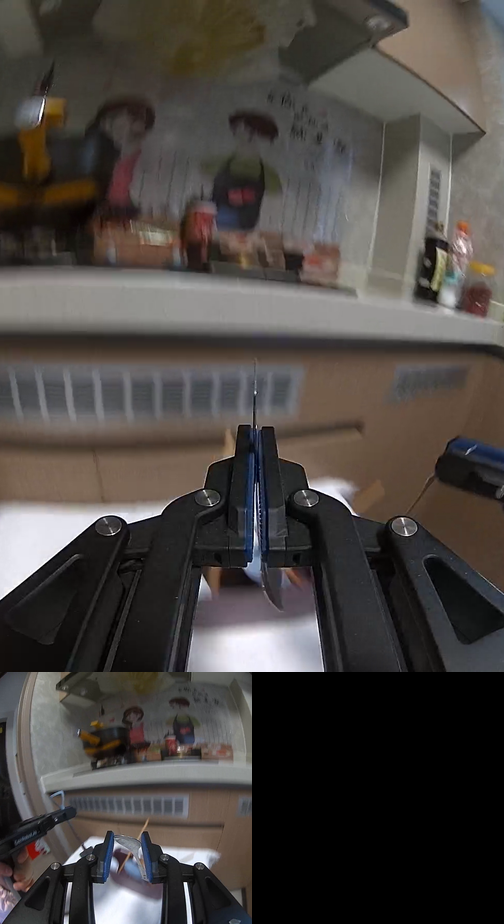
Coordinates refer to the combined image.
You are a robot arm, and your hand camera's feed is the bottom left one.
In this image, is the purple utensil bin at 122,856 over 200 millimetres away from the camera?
Yes
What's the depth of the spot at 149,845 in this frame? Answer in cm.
9.3 centimetres
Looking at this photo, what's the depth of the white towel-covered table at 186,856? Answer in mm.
372 millimetres
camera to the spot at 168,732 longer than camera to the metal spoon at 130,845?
Yes
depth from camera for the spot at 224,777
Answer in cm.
25.5 centimetres
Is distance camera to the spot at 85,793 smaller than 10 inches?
No
